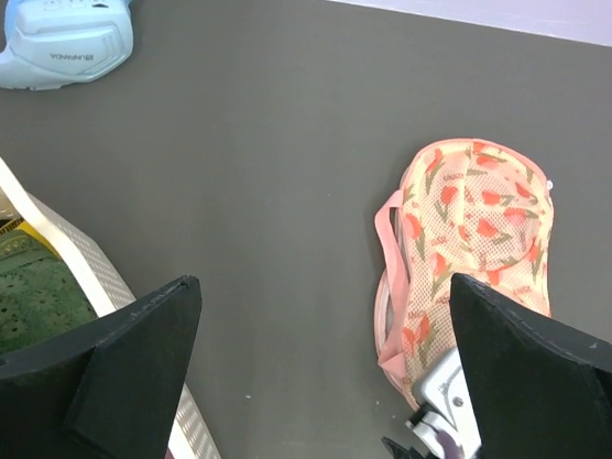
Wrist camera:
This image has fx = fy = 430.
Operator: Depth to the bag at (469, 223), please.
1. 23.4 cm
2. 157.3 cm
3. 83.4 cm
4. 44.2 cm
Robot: 4
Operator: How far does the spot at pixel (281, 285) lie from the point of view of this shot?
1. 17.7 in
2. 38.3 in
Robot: 1
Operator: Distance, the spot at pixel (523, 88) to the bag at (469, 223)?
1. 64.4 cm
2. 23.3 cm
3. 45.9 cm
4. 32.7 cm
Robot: 2
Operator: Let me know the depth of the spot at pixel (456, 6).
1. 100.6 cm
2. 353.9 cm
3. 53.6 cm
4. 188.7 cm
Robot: 3
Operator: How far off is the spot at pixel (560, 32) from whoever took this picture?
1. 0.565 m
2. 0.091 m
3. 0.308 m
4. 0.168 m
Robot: 1
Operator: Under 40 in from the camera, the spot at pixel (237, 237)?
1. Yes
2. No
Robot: 1
